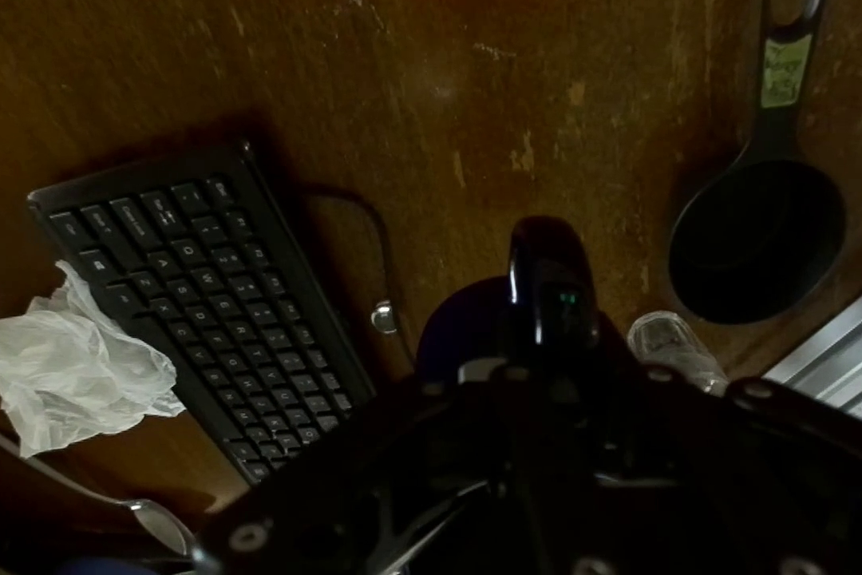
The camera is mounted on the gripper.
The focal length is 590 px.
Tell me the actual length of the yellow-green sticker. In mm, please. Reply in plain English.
Looks like 24 millimetres.
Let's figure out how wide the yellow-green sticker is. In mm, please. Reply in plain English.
16 millimetres
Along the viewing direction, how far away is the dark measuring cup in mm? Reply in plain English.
Around 317 millimetres.
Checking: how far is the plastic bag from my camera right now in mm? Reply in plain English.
I'd estimate 380 millimetres.
